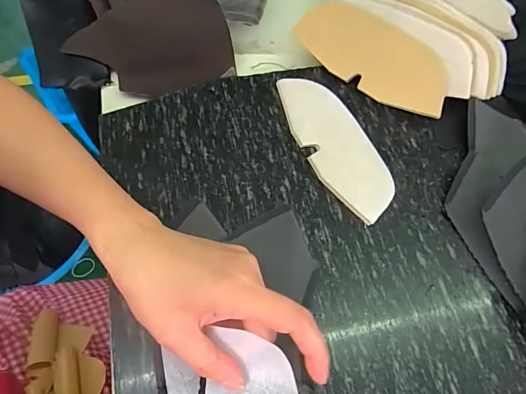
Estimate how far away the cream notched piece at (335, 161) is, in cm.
35.9
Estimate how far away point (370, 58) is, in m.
0.384
